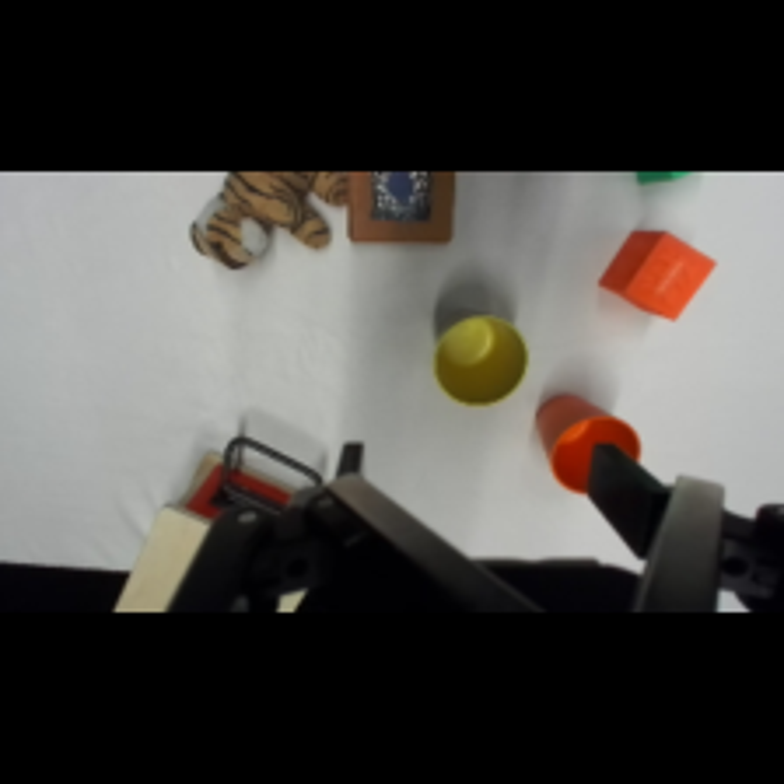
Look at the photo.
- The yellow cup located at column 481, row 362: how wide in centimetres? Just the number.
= 8.2
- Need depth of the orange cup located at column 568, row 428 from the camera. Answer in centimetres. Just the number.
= 38.1
